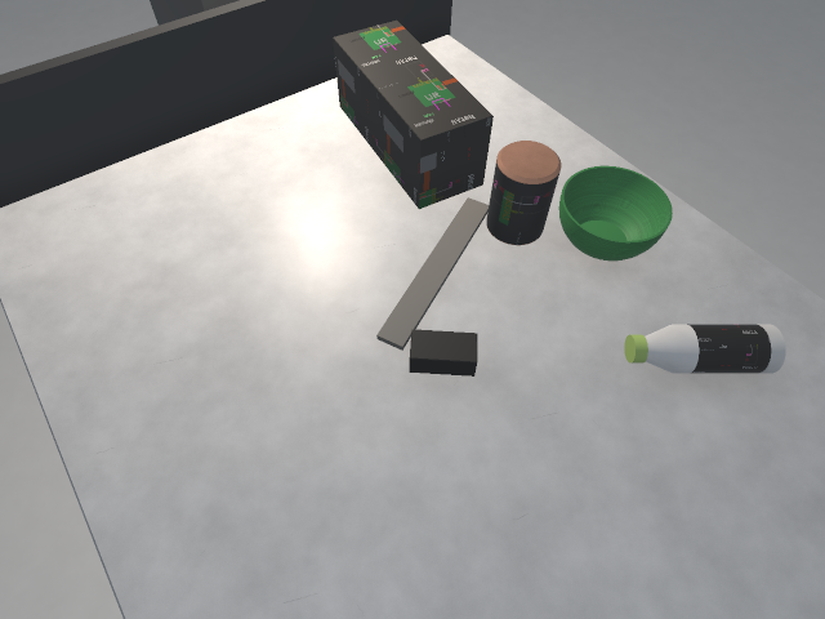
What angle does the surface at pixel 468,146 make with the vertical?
approx. 0 degrees
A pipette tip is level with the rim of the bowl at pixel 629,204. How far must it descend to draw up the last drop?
approx. 63 mm
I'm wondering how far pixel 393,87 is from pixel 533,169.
approx. 220 mm
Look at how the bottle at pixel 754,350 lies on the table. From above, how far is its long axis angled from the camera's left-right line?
approx. 1 degree
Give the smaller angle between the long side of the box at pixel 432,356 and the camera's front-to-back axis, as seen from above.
approx. 87 degrees
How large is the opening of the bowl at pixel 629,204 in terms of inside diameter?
approx. 123 mm
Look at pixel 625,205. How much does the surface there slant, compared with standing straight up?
approx. 33 degrees
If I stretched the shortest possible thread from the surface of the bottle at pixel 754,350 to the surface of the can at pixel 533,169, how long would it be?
approx. 174 mm
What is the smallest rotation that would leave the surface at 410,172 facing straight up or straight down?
approx. 90 degrees
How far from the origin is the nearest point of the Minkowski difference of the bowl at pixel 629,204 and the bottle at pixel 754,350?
approx. 93 mm
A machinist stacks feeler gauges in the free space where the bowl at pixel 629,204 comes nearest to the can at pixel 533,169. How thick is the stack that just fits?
approx. 9 mm
